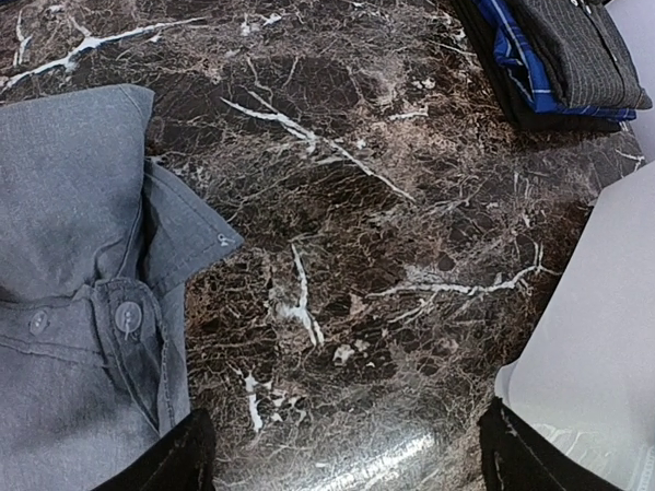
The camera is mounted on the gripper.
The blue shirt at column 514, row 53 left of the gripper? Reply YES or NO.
NO.
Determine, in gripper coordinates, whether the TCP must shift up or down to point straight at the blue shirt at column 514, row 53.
Up.
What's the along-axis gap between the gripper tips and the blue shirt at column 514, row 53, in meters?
Roughly 0.313 m.
